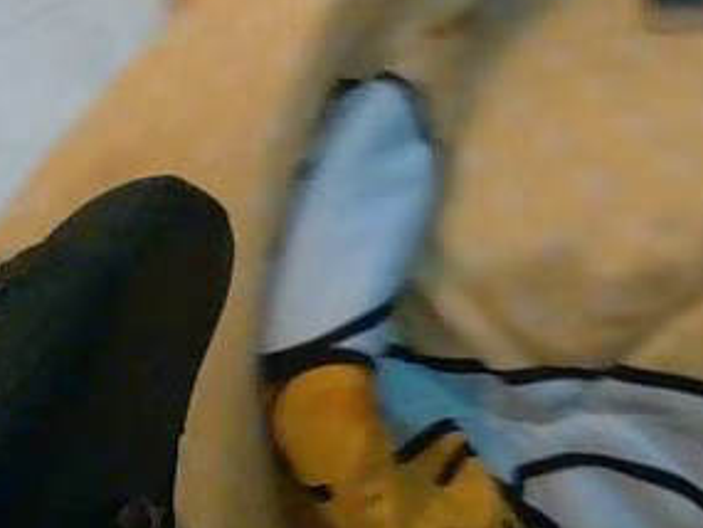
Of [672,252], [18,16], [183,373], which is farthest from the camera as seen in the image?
[18,16]

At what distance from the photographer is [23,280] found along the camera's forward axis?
3.13 inches

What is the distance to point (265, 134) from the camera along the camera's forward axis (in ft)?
1.201

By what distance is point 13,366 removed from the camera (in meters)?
0.069

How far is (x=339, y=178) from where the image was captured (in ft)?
1.230

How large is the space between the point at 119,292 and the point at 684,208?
0.298 meters

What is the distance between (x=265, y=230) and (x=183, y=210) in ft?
0.891

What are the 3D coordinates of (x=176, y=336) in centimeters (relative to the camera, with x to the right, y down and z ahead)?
(-1.5, 0.6, 9.4)

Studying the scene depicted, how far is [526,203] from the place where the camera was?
366 mm

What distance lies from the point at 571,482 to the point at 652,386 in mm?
49

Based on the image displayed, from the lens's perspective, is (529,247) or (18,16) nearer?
(529,247)

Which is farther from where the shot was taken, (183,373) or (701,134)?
(701,134)

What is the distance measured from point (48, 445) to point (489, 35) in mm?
376

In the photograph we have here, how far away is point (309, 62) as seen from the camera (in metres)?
0.369

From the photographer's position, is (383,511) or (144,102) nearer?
(383,511)

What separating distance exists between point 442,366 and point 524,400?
0.033 metres

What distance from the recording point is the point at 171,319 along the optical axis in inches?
3.61

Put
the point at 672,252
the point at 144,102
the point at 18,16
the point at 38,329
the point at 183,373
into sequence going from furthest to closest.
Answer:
the point at 18,16, the point at 144,102, the point at 672,252, the point at 183,373, the point at 38,329

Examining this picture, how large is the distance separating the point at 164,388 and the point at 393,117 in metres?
0.300

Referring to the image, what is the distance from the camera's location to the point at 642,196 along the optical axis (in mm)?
351

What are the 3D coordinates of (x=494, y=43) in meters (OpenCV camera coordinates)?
(0.060, -0.092, 0.415)

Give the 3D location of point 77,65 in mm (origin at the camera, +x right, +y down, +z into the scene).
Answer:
(-140, -102, 527)

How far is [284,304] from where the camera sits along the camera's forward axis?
14.38 inches
